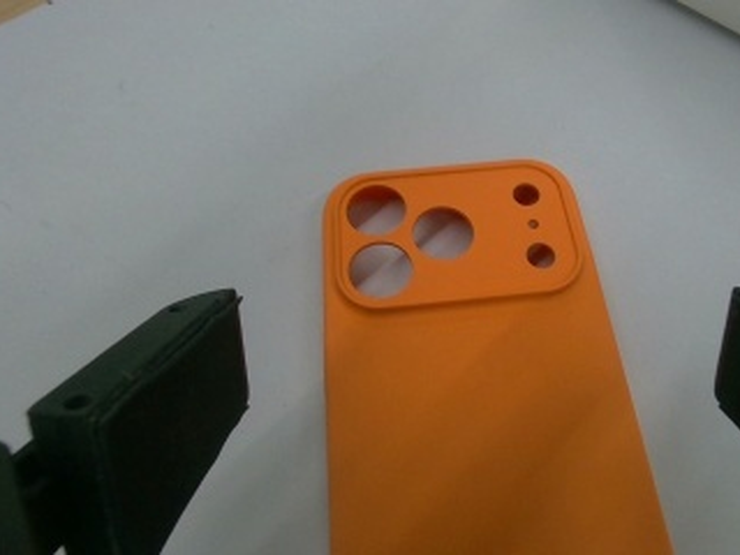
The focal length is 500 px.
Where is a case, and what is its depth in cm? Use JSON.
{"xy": [482, 382], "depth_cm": 12.6}
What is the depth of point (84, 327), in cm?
14.3
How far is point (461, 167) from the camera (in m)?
0.151
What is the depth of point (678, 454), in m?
0.128
